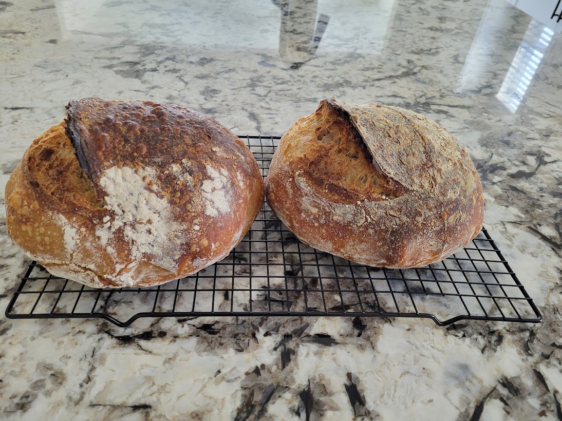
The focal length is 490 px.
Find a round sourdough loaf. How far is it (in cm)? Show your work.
Position in the image: (131, 194)
Edges: (7, 206), (262, 181)
Apparent size = √((262 - 7)² + (206 - 181)²) = 256 px
Physical size ≈ 19.7 cm
Depth = focal length · physical size / apparent size = 490 · 19.7 / 256 = 37.7 cm
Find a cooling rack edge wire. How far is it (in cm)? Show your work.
Position in the image: (296, 281)
Edges: (17, 289), (516, 281)
Apparent size = √((516 - 17)² + (289 - 281)²) = 499 px
Physical size ≈ 42.6 cm
Depth = focal length · physical size / apparent size = 490 · 42.6 / 499 = 41.8 cm
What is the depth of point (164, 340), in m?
0.379
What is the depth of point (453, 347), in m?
0.388
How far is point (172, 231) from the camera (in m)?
0.376
